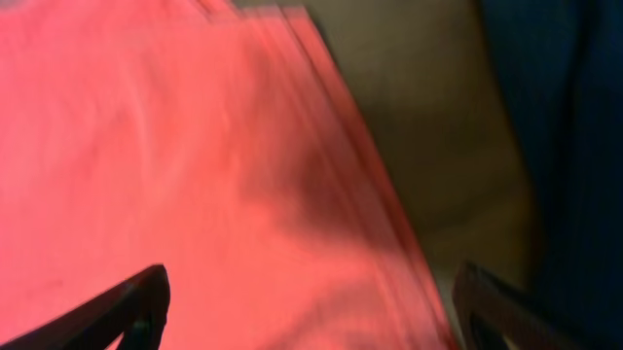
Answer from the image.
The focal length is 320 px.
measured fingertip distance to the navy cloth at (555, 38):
16.4 centimeters.
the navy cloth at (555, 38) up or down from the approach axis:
Up.
